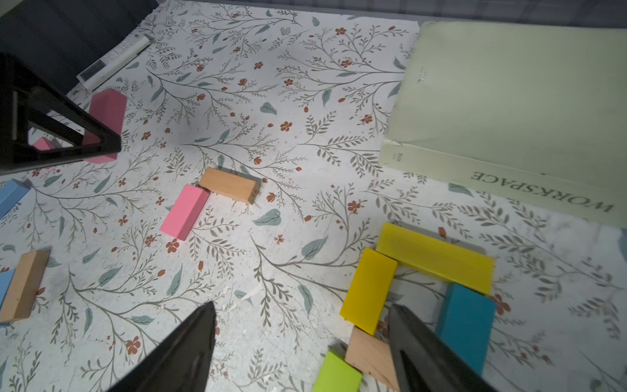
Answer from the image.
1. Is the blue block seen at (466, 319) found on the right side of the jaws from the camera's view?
Yes
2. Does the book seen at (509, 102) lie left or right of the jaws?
right
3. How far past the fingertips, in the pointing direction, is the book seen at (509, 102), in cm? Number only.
15.9
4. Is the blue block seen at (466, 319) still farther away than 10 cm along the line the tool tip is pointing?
No
